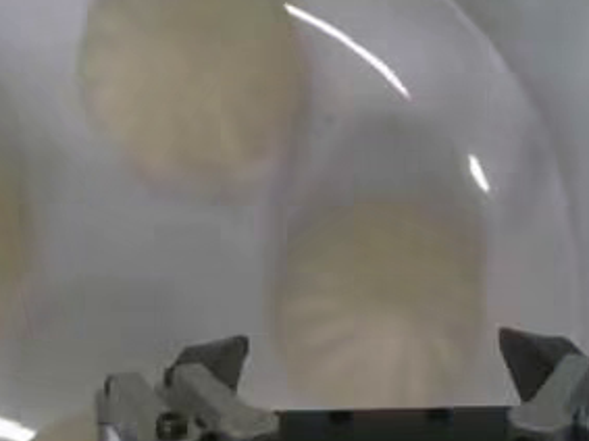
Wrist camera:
1. Tell me how far into the scene the point at 467,252 sits, measured from the camera.
I'd estimate 26.4 centimeters.
2. Range to the point at 413,394?
About 26.3 centimeters.
3. How far from the point at 359,188 is the point at 294,267?
I get 4.0 centimeters.
4. camera to the point at 282,146 distance pls
The depth is 26.9 centimeters.
5. I want to know how far the point at 413,394 is from the point at 127,136.
Approximately 14.7 centimeters.
6. For this image, determine the depth of the point at 127,136.
Depth: 26.6 centimeters.
7. Can you estimate how far the point at 467,252 is from the point at 5,57?
About 18.8 centimeters apart.
